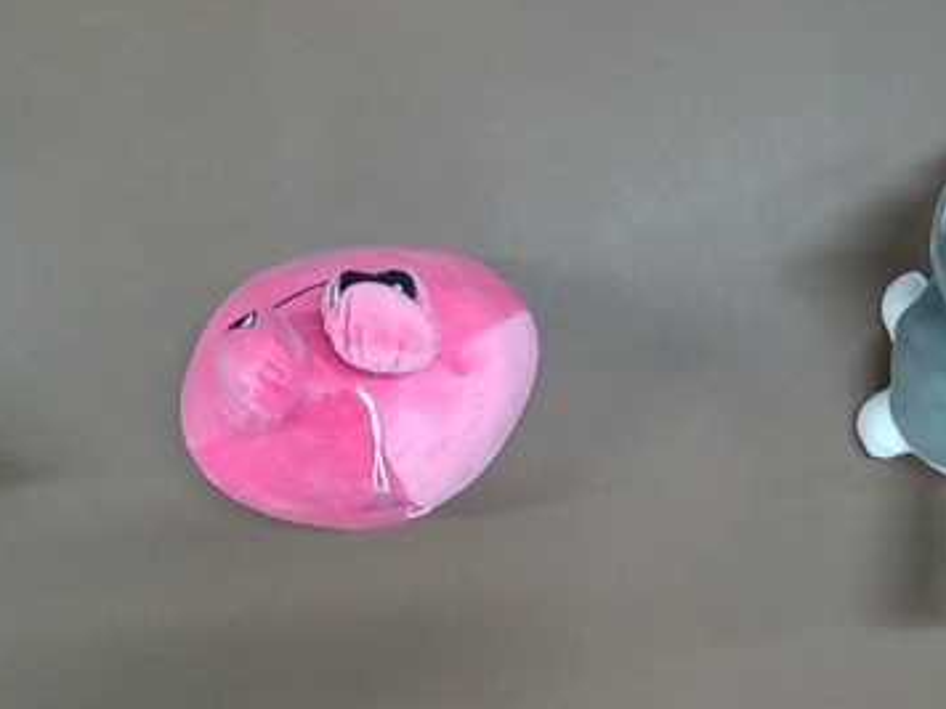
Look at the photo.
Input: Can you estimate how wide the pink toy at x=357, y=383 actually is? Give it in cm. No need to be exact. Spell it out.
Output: Seventeen centimetres
